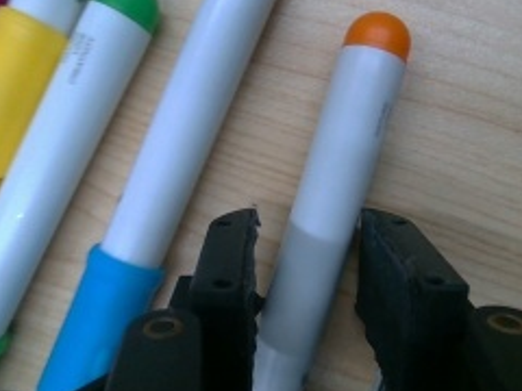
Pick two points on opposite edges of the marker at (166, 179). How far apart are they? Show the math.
True span ~ 1.4 cm
Endpoints: (133, 166), (191, 190)
Span in pixels = sqrt((191 - 133)**2 + (190 - 166)**2) = 63 px
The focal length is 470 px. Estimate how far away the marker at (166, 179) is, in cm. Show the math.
Distance = focal length * true span / span in pixels = 470 * 1.4 / 63 = 10.4 cm
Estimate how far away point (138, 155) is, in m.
0.106
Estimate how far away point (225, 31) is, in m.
0.102
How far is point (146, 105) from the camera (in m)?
0.116
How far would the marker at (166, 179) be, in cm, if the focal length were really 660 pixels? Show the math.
Distance = focal length * true span / span in pixels = 660 * 1.4 / 63 = 14.7 cm
